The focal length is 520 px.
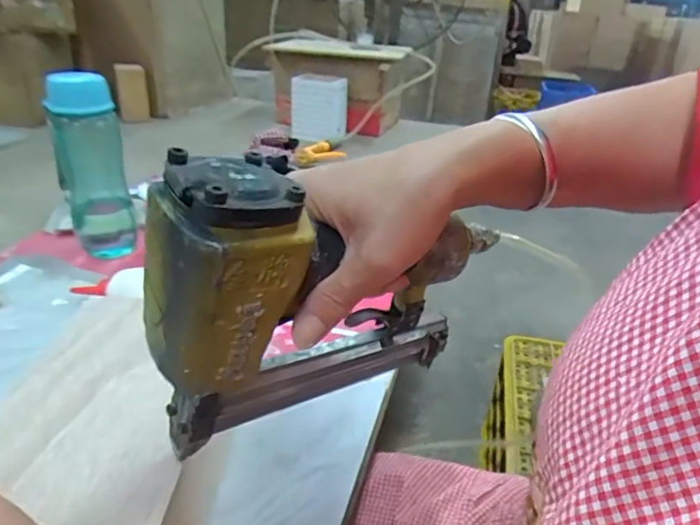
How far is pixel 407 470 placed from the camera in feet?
1.605

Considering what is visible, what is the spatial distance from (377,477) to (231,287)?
0.340 metres

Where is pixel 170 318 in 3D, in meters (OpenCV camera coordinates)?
(-0.076, 0.024, 0.229)

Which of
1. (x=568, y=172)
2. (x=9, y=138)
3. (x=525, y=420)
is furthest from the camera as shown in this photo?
(x=9, y=138)

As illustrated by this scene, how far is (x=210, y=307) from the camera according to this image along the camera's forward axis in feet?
0.710

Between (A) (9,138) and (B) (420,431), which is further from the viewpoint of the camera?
(B) (420,431)

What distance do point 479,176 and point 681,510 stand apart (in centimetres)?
18.3

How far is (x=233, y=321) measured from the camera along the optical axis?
0.750 feet

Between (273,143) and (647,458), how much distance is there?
3.425ft

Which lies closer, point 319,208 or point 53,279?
point 319,208

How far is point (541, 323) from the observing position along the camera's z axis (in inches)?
68.03

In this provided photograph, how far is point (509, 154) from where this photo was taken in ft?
0.931

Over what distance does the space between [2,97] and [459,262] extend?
1456 millimetres

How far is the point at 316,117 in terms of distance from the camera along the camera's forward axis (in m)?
1.360

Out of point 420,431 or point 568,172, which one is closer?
point 568,172

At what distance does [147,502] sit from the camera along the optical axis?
0.909 ft

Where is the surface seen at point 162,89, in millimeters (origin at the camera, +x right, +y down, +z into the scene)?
(-494, -460, 1425)

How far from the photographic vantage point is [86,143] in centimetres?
70.7

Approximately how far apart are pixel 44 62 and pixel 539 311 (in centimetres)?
155.7

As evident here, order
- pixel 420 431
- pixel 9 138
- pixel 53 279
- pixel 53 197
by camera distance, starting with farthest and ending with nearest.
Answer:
pixel 420 431 > pixel 9 138 > pixel 53 197 > pixel 53 279

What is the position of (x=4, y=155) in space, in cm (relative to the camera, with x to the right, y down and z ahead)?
(-67.0, -20.8, 107.0)

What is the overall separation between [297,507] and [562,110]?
32.4 cm

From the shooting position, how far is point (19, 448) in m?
0.306
